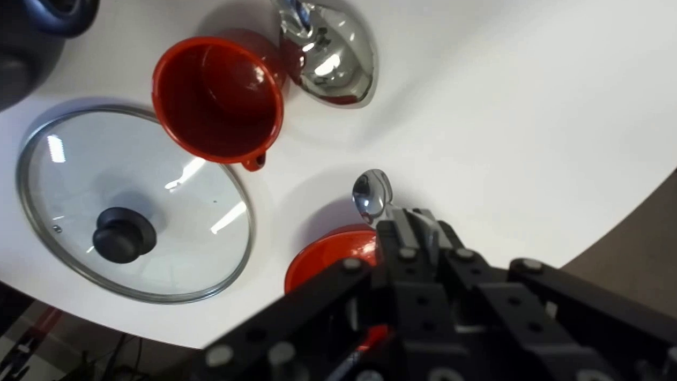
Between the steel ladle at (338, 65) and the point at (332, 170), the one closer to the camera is the steel ladle at (338, 65).
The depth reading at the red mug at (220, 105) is 35.1 centimetres.
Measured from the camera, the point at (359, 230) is 36.6 centimetres away.
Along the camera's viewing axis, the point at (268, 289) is 48.3 centimetres out.
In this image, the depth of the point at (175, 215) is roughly 42.3 centimetres.
